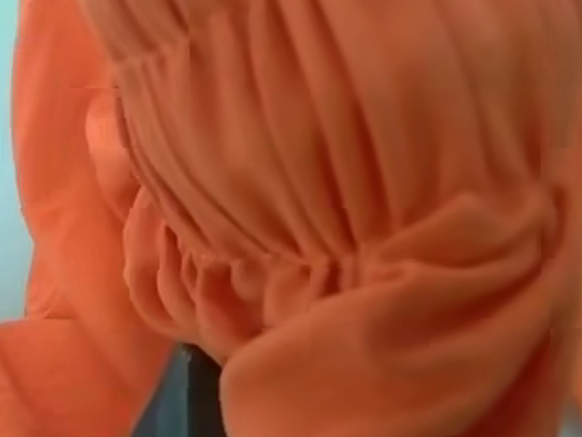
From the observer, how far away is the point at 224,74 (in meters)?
0.07

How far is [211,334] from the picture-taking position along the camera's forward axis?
70 mm

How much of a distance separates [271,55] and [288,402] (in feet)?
0.09

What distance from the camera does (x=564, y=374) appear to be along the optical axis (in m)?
0.07

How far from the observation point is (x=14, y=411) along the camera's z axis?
0.10 m

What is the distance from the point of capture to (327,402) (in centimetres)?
5.9

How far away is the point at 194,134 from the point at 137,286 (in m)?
0.02

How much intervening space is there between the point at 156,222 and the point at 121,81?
0.02 m

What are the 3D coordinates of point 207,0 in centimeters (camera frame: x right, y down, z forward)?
(-0.7, -1.8, 6.5)

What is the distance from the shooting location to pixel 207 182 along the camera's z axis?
0.07 meters

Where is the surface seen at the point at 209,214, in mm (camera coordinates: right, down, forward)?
(-8, 0, 69)

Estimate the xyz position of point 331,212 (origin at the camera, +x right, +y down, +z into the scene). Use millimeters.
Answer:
(3, 0, 66)

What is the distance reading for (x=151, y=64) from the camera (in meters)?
0.07

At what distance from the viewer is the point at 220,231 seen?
0.227 feet

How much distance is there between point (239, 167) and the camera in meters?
0.07
